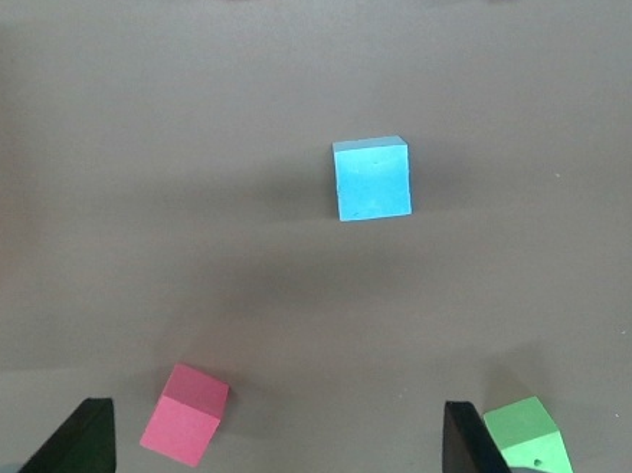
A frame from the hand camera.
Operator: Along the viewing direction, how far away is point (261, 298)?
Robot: 0.556 meters from the camera.
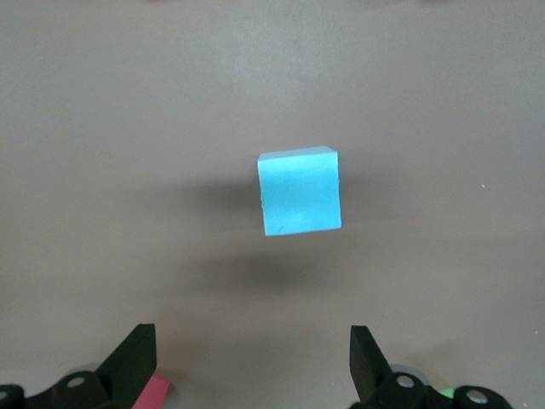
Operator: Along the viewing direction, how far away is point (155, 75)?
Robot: 0.284 meters from the camera.
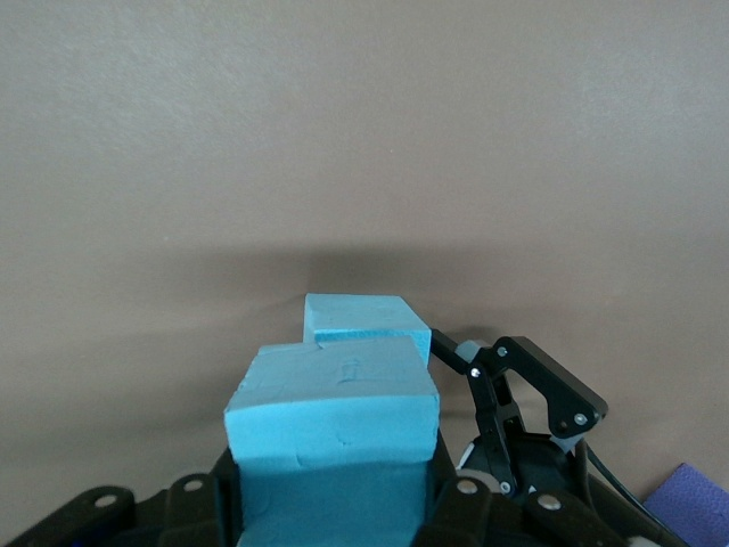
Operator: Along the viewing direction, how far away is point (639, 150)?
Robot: 0.292 meters from the camera.
